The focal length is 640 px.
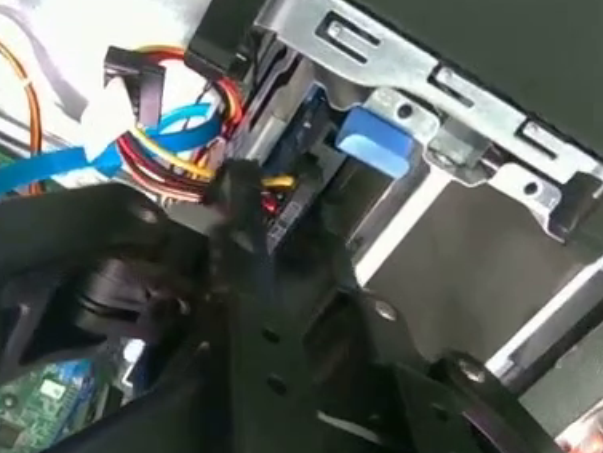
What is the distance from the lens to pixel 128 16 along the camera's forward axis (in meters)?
0.280

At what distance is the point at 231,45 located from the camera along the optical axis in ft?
0.402

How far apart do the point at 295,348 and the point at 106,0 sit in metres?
0.235

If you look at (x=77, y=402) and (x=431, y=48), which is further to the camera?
(x=77, y=402)

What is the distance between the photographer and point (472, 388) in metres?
0.115

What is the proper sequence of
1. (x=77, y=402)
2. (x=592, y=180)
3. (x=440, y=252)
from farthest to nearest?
(x=77, y=402) > (x=440, y=252) > (x=592, y=180)

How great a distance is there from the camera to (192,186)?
0.515 ft

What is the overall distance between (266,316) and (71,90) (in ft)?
0.778

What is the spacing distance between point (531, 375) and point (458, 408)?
0.074 m

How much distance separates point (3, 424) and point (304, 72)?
329 mm

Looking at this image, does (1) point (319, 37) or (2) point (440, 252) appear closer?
(1) point (319, 37)

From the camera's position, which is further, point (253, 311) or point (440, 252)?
point (440, 252)

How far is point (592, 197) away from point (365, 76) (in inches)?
2.29

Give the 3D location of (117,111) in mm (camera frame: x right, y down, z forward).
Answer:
(-45, -28, 153)

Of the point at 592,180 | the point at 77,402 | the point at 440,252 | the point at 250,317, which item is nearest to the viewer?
the point at 250,317

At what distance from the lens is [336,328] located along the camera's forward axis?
0.397ft

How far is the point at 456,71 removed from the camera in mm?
126

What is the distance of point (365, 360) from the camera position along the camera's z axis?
0.108 meters

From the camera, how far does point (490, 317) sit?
18.9 centimetres

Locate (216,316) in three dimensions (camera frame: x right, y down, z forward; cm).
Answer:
(-1.3, 1.3, 9.5)

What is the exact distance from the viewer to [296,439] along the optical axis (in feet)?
0.240

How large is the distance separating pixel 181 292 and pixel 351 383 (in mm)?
33

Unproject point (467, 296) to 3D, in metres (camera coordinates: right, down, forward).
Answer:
(0.054, 0.023, 0.214)
